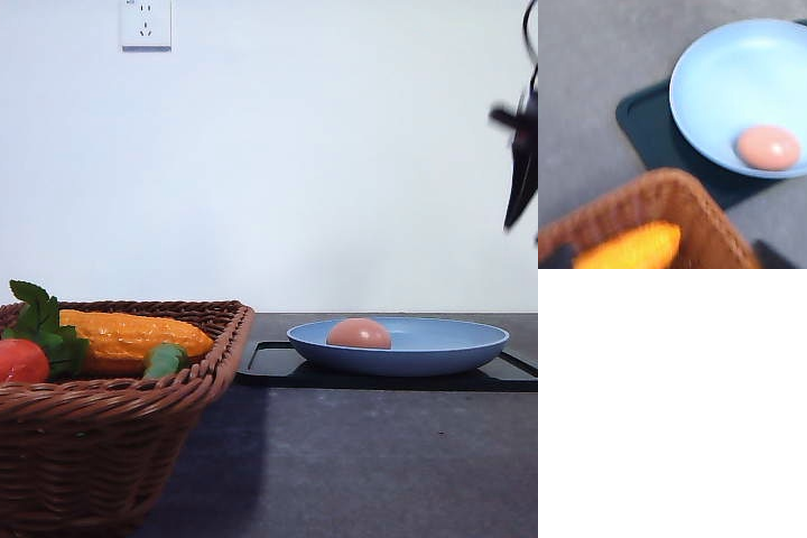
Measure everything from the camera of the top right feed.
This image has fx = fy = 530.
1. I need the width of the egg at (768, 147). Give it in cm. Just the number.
6.3
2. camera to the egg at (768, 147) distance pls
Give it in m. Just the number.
0.506
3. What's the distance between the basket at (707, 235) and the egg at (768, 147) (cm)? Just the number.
11.1
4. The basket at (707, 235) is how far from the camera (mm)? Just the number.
450
